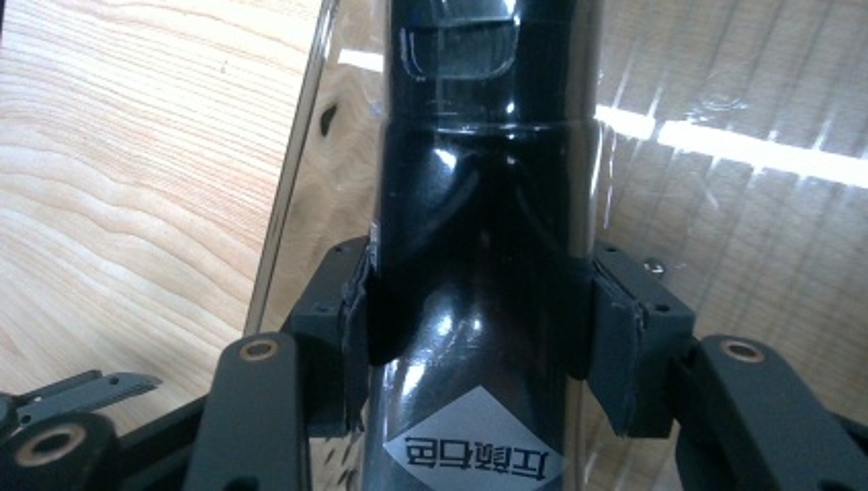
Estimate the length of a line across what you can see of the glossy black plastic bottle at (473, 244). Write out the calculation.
Actual size ≈ 3.9 cm
Endpoints: (372, 240), (587, 249)
Apparent size = √((587 - 372)² + (249 - 240)²) = 215 px
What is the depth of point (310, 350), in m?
0.07
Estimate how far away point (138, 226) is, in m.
0.22
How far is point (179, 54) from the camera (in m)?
0.20
